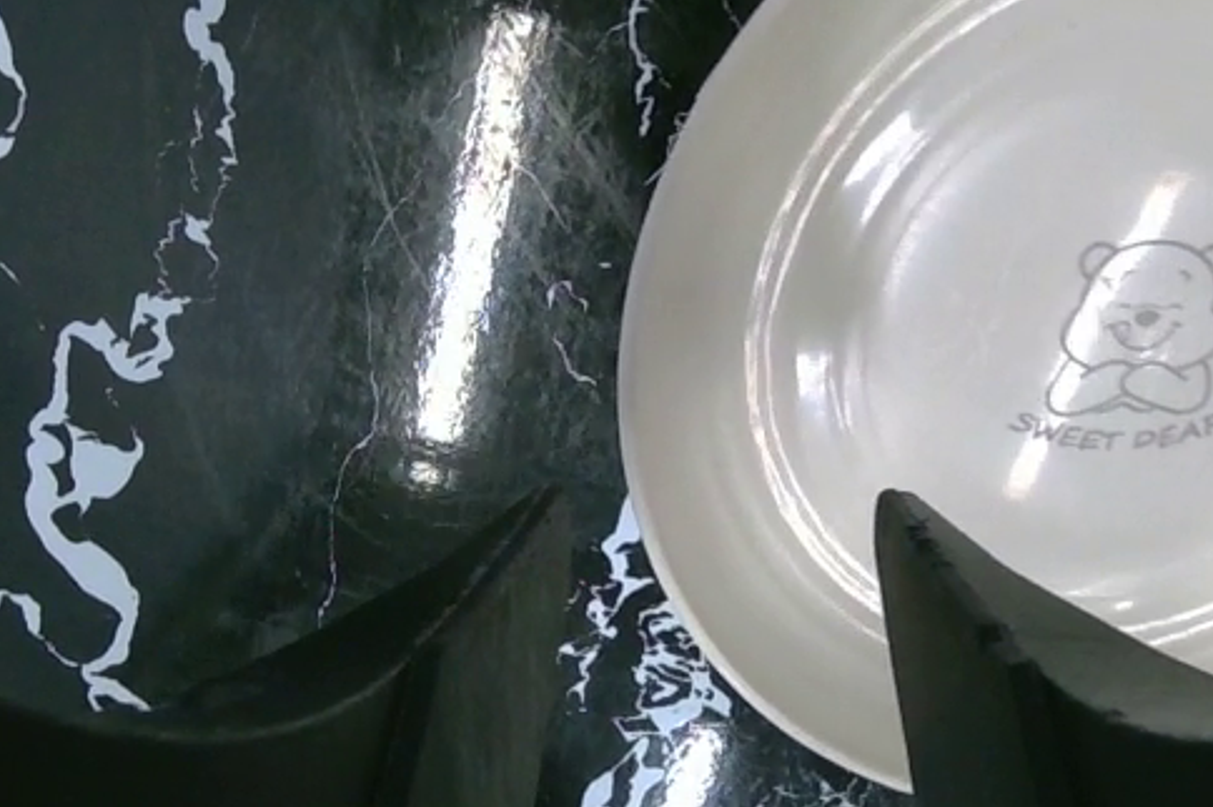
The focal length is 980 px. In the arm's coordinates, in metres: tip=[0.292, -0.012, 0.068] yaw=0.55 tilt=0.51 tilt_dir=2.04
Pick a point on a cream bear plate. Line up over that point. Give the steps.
Cream bear plate: at (1093, 216)
Going straight down, the gripper lands at: (724, 418)
Offset right in the image ≈ 0.068 m
Offset up in the image ≈ 0.038 m
Image right, in the arm's axes = (cos(yaw), sin(yaw)) = (cos(0.55), sin(0.55)) = (0.853, 0.523)
Image up, in the arm's axes = (-sin(yaw), cos(yaw)) = (-0.523, 0.853)
Move = offset right * image right + offset up * image up = 0.068 * (0.853, 0.523) + 0.038 * (-0.523, 0.853) = (0.038, 0.068) m
Target = tip + move = (0.292, -0.012) + (0.038, 0.068) = (0.330, 0.056) m
Length of the move = sqrt(0.038^2 + 0.068^2) = 0.078 m
Lined up before moving (within 0.02 m)? 0.078 >= 0.02, so no
